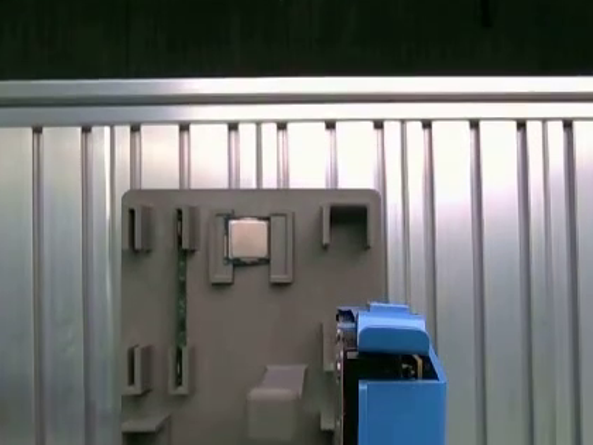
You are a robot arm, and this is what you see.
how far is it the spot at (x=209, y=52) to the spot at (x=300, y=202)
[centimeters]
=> 97.6 cm
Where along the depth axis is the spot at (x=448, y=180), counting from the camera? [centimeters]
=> 45.2 cm
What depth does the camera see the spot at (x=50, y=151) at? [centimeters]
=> 47.1 cm
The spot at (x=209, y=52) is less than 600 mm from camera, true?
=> nope
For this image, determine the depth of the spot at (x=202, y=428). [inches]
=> 17.1 in
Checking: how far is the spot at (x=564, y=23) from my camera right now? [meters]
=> 1.301 m
